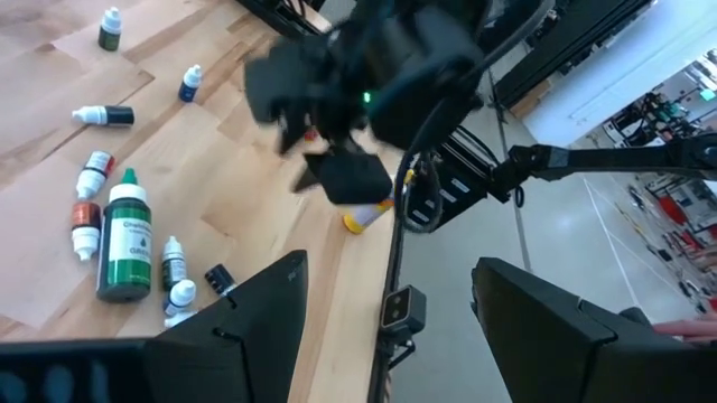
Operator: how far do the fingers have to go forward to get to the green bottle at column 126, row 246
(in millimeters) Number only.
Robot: 151
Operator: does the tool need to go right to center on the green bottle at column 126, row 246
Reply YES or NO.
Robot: NO
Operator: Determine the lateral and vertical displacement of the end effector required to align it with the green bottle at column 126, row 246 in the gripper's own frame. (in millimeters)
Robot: left: 191; down: 68
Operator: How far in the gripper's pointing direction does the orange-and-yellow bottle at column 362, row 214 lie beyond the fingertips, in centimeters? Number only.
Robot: 33.2
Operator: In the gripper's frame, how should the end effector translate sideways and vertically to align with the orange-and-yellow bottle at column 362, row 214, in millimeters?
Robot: left: 10; down: 111
